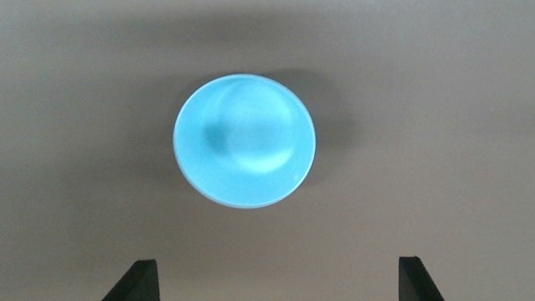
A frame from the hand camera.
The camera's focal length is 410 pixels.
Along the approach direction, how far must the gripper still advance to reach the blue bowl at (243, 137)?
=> 9.1 inches forward.
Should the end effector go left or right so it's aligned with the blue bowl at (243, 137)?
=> It's left for the blue bowl at (243, 137).
